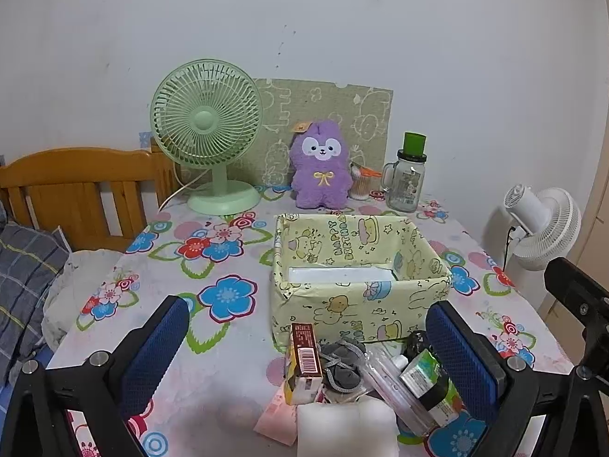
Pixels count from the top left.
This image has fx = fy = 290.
* **depth reading for the green lid (cm):** 60.2
* **depth reading for the purple plush toy (cm):** 62.8
* **depth reading for the green desk fan (cm):** 47.5
* **depth reading for the brown carton (cm):** 22.5
* **depth reading for the yellow patterned box (cm):** 43.2
* **depth reading for the wooden headboard (cm):** 68.2
* **measured depth of the white sponge block (cm):** 18.9
